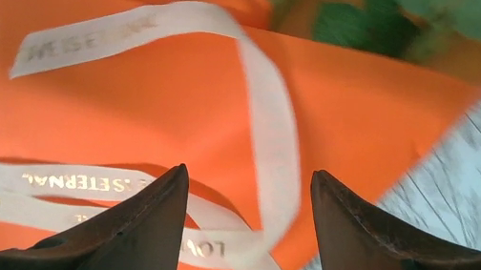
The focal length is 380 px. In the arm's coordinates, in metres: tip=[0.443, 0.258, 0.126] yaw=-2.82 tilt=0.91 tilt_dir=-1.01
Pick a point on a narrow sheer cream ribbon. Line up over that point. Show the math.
Narrow sheer cream ribbon: at (6, 201)
Where the gripper would land: (285, 162)
Offset right in the picture: about -0.201 m
Offset up in the picture: about -0.033 m
Picture right, in the arm's axes = (cos(yaw), sin(yaw)) = (cos(-2.82), sin(-2.82)) = (-0.949, -0.316)
Picture up, in the arm's axes = (-sin(yaw), cos(yaw)) = (0.316, -0.949)
Move = offset right * picture right + offset up * picture up = -0.201 * (-0.949, -0.316) + (-0.033) * (0.316, -0.949) = (0.180, 0.095) m
Goal = tip + move = (0.443, 0.258) + (0.180, 0.095) = (0.623, 0.353) m
Distance to move = sqrt(0.180^2 + 0.095^2) = 0.204 m
Lined up to begin with (within 0.02 m)? 0.204 >= 0.02, so no
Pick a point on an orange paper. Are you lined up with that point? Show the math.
Orange paper: at (156, 106)
Where the gripper would land: (285, 162)
Offset right in the picture: about -0.081 m
Offset up in the picture: about 0.033 m
Picture right, in the arm's axes = (cos(yaw), sin(yaw)) = (cos(-2.82), sin(-2.82)) = (-0.949, -0.316)
Picture up, in the arm's axes = (-sin(yaw), cos(yaw)) = (0.316, -0.949)
Move = offset right * picture right + offset up * picture up = -0.081 * (-0.949, -0.316) + 0.033 * (0.316, -0.949) = (0.087, -0.006) m
Goal = tip + move = (0.443, 0.258) + (0.087, -0.006) = (0.530, 0.252) m
Distance to move = sqrt(0.087^2 + (-0.006)^2) = 0.087 m
Lined up (within 0.02 m)? 0.087 >= 0.02, so no
